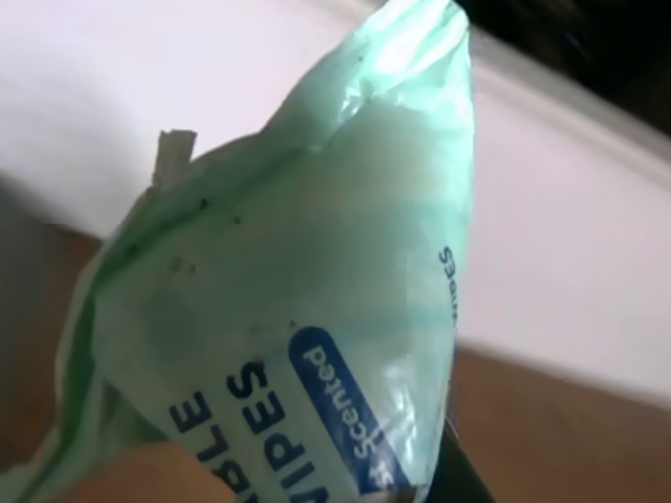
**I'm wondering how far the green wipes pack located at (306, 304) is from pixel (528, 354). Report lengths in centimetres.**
82.2 centimetres

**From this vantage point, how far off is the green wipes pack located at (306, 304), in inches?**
2.7 inches

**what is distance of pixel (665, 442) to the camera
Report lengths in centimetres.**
86.1 centimetres

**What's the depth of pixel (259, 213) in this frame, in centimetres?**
7.3 centimetres

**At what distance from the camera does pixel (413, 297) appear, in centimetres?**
7.4 centimetres

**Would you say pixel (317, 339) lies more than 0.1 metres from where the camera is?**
no

